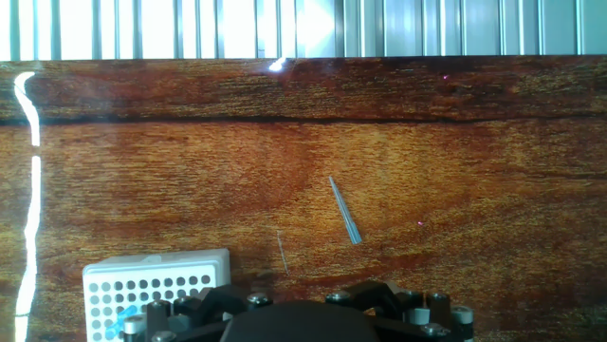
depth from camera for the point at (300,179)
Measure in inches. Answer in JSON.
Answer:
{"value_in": 16.5}
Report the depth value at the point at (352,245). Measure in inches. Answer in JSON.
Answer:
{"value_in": 16.6}
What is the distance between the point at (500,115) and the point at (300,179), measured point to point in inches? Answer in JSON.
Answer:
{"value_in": 8.1}
